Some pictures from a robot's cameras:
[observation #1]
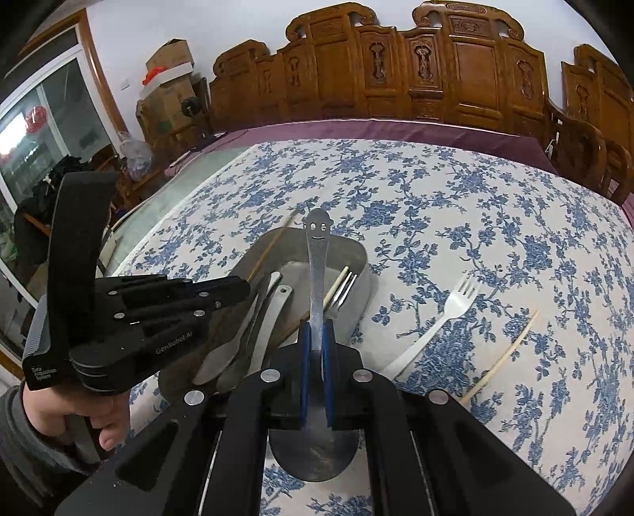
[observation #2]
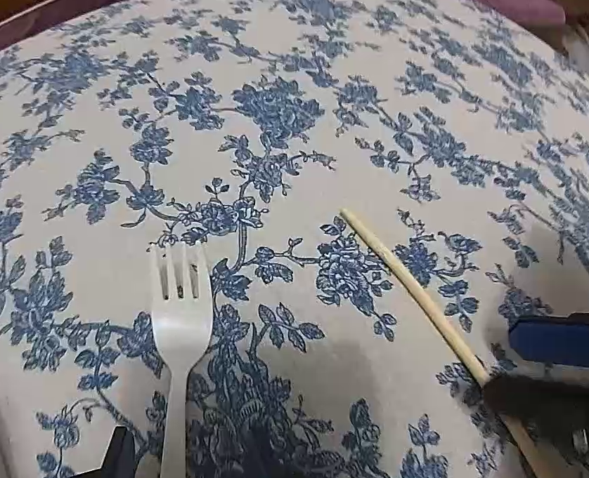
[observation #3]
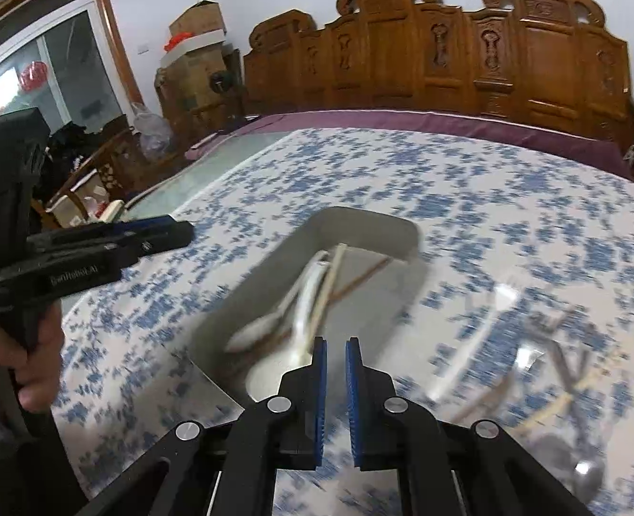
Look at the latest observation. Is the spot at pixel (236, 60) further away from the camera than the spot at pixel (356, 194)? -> Yes
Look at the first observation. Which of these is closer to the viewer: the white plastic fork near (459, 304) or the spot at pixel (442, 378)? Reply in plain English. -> In the depth comparison of the white plastic fork near (459, 304) and the spot at pixel (442, 378), the closer one is the spot at pixel (442, 378).
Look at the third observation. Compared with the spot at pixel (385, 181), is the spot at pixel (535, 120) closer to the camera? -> No
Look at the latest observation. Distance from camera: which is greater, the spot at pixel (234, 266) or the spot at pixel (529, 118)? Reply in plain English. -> Of the spot at pixel (234, 266) and the spot at pixel (529, 118), the one with the larger depth is the spot at pixel (529, 118).
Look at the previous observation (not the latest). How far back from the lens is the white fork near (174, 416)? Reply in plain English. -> By my estimate, the white fork near (174, 416) is 0.138m from the camera.
